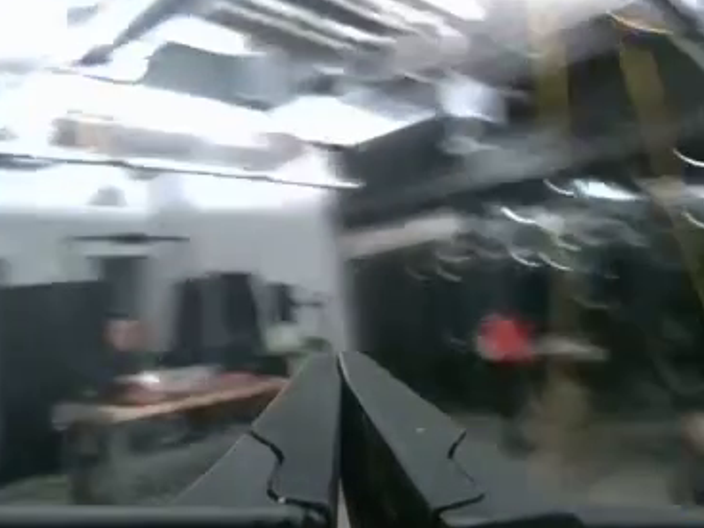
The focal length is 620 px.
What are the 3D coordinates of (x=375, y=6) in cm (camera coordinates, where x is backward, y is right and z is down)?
(-373.1, 12.9, -152.4)

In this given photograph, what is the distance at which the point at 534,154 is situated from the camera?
4.78 meters

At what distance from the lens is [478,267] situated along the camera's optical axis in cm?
491.7

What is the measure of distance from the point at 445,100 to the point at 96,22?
112.38 inches

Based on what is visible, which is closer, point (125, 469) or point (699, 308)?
point (125, 469)

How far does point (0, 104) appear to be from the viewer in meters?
3.72

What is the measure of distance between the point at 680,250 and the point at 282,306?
268.8 centimetres

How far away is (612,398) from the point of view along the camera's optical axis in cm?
433.0

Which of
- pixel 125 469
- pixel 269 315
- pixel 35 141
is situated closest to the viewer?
pixel 125 469

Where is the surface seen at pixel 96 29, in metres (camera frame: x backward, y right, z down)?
(-3.020, -1.286, -1.183)

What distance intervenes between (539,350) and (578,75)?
6.506ft

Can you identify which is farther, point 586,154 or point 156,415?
point 586,154

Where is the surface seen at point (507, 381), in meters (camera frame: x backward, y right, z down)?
(-4.709, 1.131, 0.864)

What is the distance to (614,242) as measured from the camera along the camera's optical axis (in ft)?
14.59

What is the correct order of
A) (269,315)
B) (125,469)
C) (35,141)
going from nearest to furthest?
(125,469) < (35,141) < (269,315)

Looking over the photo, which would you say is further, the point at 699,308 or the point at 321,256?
the point at 321,256

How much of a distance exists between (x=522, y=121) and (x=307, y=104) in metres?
1.72

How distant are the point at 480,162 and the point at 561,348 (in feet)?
5.02

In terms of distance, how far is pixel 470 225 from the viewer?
498.8cm

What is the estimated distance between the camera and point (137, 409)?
3.34 m

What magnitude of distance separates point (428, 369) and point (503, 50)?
8.013 ft

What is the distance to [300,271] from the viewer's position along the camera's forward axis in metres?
4.99

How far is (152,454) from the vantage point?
3369 millimetres
